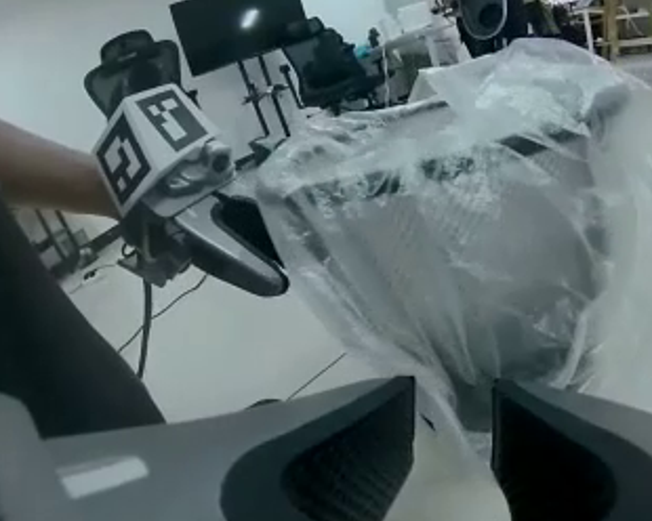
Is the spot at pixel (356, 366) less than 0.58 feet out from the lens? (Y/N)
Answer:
N
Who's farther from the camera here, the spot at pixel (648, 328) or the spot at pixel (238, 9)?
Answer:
The spot at pixel (238, 9)
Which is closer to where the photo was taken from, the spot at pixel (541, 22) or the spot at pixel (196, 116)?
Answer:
The spot at pixel (196, 116)
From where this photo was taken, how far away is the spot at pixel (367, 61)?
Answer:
Roughly 11.0 feet
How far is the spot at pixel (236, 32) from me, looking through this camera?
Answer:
Roughly 8.9 feet
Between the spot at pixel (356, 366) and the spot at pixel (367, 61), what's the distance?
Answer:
Roughly 12.6 feet
